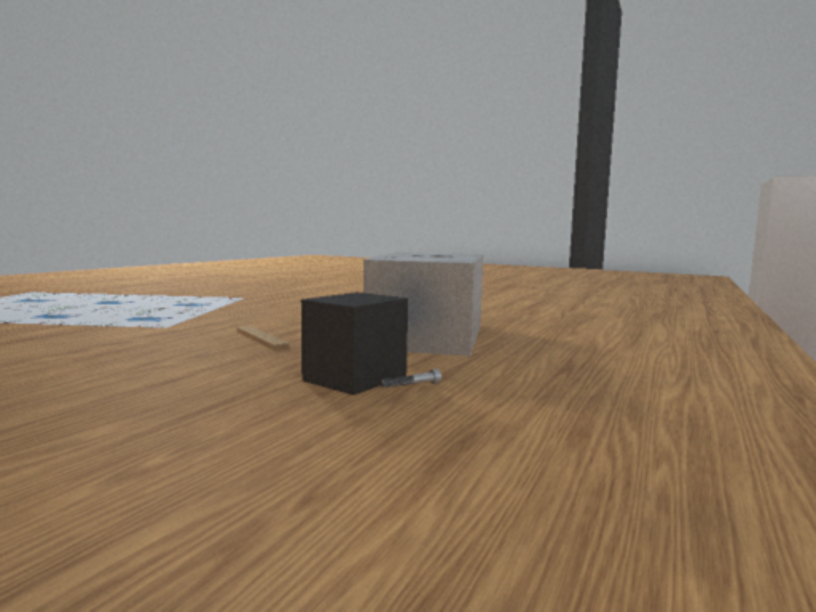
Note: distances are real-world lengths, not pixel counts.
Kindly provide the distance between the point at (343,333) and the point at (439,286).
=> 12.3 centimetres
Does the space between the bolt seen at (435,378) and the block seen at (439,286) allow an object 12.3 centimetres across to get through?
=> nope
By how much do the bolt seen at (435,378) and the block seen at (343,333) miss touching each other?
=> 0.4 centimetres
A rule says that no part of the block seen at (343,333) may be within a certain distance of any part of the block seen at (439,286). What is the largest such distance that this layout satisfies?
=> 5.1 centimetres
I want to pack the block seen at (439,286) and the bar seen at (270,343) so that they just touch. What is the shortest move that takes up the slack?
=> 6.0 centimetres
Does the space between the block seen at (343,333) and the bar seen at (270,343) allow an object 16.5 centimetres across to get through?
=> nope
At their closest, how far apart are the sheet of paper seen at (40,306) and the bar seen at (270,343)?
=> 7.3 centimetres
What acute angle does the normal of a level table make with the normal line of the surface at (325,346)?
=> 90 deg
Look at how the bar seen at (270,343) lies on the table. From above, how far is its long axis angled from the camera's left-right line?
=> 53 deg
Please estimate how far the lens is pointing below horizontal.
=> 9 deg
